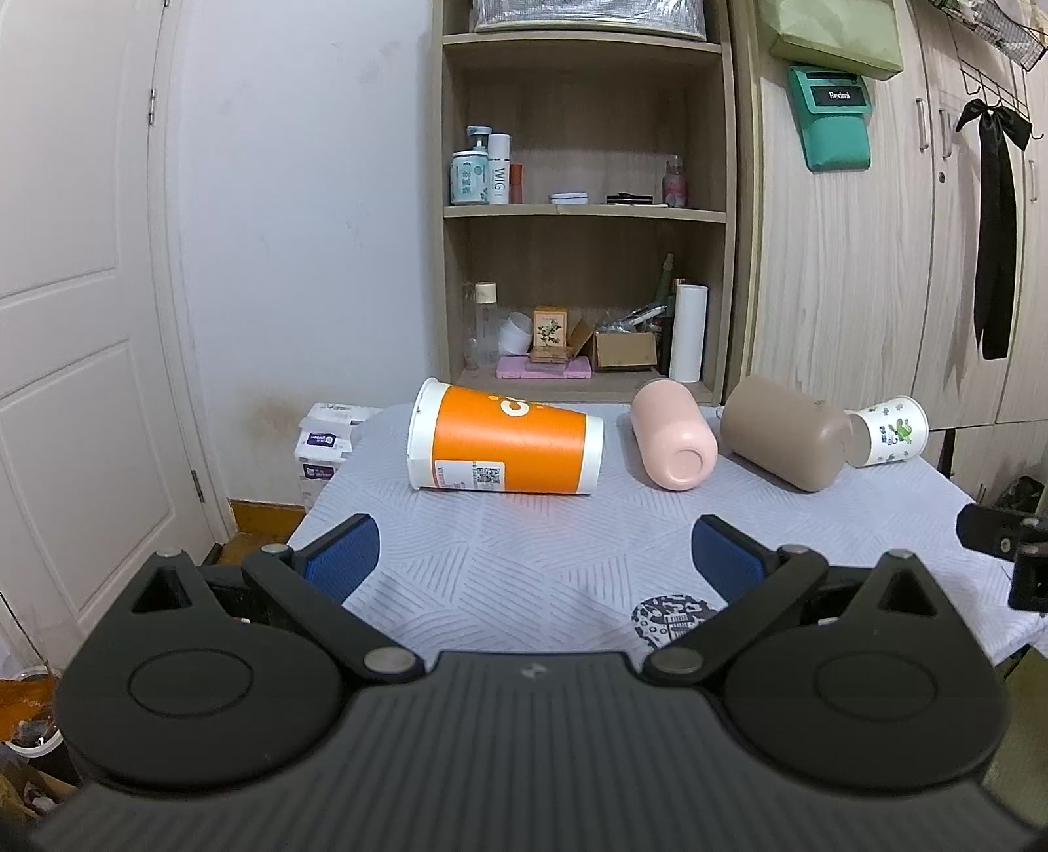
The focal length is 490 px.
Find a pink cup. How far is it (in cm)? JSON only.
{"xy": [674, 439], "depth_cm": 35.8}
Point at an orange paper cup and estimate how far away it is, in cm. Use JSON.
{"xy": [467, 439], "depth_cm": 34.2}
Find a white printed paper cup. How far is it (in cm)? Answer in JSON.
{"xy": [889, 430], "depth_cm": 37.2}
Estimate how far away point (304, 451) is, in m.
0.93
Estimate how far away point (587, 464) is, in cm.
34.6
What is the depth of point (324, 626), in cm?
6.6
